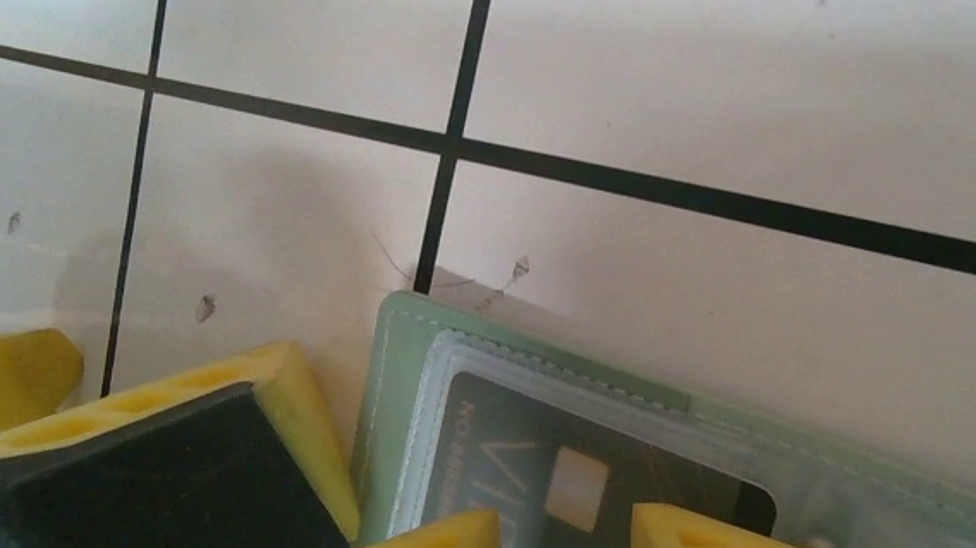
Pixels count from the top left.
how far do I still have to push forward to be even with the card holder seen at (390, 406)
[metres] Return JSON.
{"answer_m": 0.033}

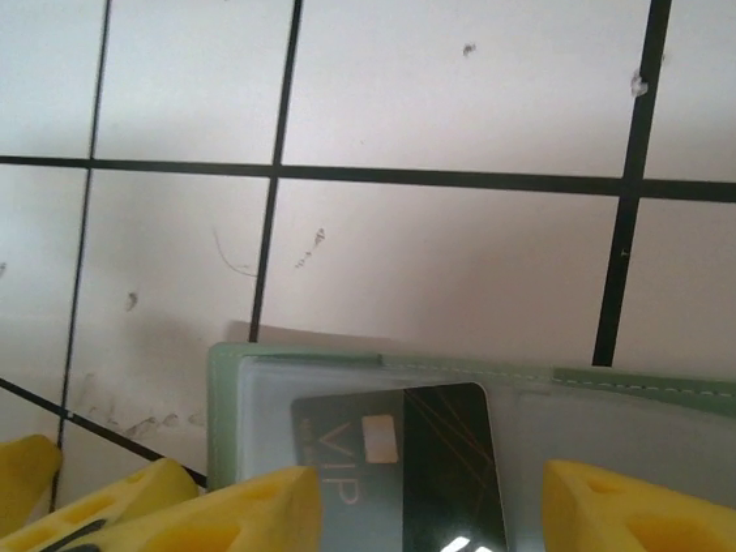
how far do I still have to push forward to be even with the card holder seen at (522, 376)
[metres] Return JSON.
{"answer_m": 0.028}

